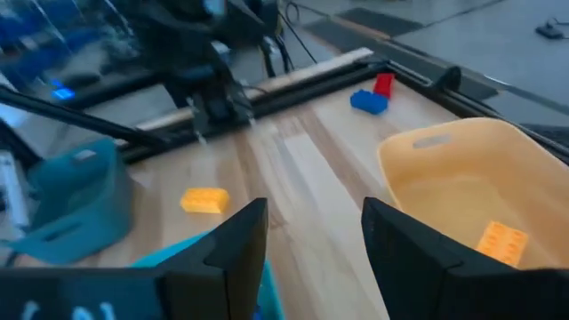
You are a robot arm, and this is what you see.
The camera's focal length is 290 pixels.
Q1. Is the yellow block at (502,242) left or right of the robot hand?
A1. right

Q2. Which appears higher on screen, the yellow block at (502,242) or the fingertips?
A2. the fingertips

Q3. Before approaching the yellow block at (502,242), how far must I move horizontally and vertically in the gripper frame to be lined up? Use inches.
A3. right by 7.4 inches and down by 4.1 inches

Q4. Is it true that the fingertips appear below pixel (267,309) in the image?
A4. no

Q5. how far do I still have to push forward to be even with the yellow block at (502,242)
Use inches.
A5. 4.9 inches

